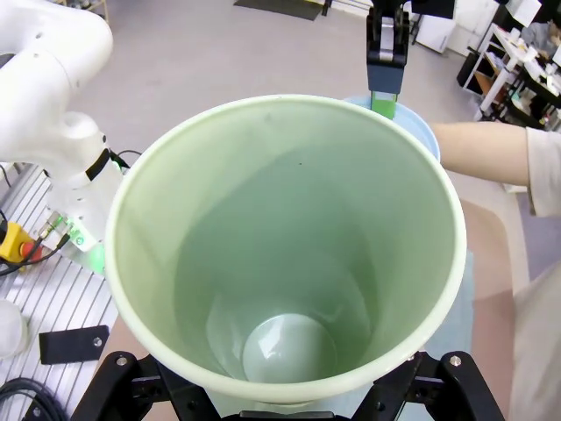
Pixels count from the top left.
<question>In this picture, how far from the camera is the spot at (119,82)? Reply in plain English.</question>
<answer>The spot at (119,82) sits 193.1 centimetres from the camera.</answer>
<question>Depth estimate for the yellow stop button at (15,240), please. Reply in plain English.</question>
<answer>From the lens, the yellow stop button at (15,240) is about 45.3 centimetres away.</answer>
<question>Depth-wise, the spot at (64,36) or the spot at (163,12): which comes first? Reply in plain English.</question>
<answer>Of the spot at (64,36) and the spot at (163,12), the shallower in depth is the spot at (64,36).</answer>
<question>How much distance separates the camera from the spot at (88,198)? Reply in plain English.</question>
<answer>The depth at the spot at (88,198) is 45.1 centimetres.</answer>
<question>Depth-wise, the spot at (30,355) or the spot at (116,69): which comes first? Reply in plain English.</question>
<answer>The nearer to the camera, of the spot at (30,355) and the spot at (116,69), is the spot at (30,355).</answer>
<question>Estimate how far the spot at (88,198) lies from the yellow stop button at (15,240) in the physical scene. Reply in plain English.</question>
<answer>Measured point to point, the yellow stop button at (15,240) and the spot at (88,198) are 21.1 centimetres apart.</answer>
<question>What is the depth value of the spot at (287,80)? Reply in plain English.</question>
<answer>The spot at (287,80) lies at roughly 212.0 centimetres from the camera.</answer>
